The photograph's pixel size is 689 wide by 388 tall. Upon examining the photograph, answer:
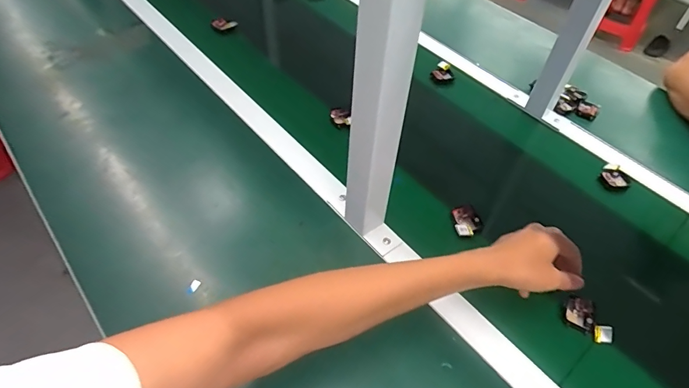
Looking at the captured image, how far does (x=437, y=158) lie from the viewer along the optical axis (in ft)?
2.62

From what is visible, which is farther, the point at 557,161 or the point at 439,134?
the point at 439,134

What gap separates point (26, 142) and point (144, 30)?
27.5 cm

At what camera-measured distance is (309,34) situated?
3.512 ft

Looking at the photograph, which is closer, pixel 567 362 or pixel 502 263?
pixel 502 263

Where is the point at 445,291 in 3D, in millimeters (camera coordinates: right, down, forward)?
(101, 98, 389)

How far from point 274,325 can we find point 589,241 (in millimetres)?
1162

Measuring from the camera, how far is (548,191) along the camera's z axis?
1.21 metres

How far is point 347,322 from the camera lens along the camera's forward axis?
0.34 metres

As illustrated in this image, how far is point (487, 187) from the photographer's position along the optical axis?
80.8 cm

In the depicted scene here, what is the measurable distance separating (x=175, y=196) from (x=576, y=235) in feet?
3.65

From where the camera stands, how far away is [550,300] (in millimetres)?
478

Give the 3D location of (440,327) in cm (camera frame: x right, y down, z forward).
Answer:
(11.1, 15.3, 44.7)

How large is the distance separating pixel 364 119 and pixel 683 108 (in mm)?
715

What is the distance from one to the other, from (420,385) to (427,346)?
4.2 cm

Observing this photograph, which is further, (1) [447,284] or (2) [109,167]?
(2) [109,167]

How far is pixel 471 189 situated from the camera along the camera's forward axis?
80.6 centimetres

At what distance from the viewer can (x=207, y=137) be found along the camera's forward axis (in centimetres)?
68.1

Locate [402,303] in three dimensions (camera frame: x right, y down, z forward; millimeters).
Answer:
(55, 102, 366)

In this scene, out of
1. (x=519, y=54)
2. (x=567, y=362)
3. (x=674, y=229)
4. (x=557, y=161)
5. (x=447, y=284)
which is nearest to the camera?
(x=447, y=284)

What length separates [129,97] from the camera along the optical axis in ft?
2.50

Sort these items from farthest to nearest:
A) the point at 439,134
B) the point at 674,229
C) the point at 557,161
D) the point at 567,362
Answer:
the point at 439,134 → the point at 557,161 → the point at 674,229 → the point at 567,362

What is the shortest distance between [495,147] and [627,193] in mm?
251
